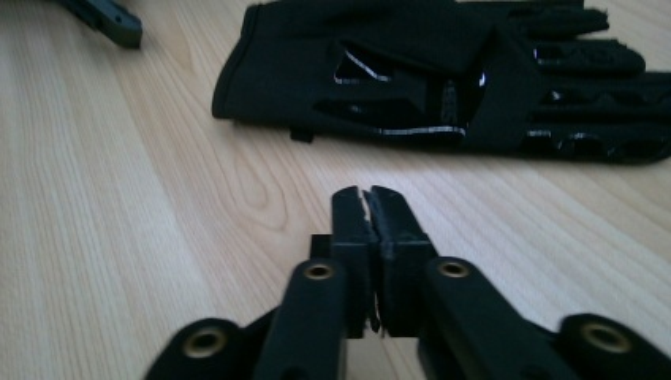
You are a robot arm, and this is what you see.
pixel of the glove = (442, 72)
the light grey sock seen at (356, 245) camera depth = Can't see any light grey sock
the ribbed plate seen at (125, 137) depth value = Not in frame
